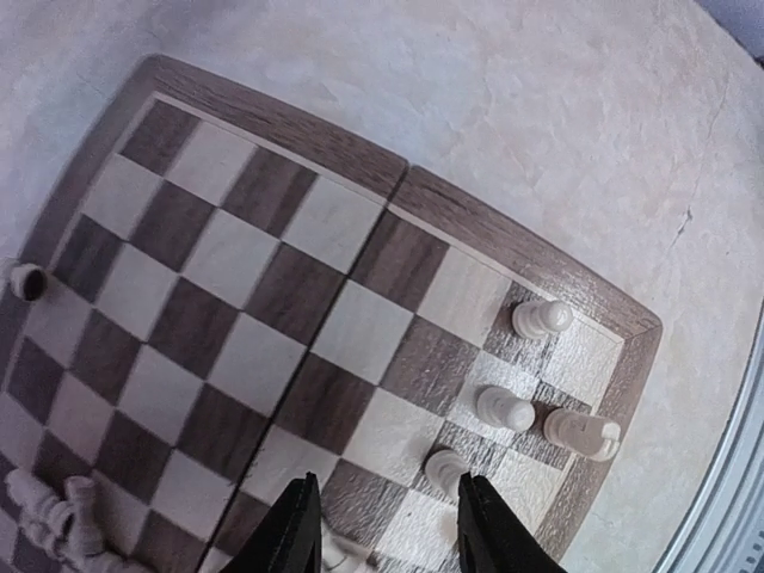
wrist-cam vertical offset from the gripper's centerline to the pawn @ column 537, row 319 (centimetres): up 1.2
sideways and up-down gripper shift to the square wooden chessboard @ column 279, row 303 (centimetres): left 4.0, then up 1.4
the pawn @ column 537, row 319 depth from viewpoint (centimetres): 14.7
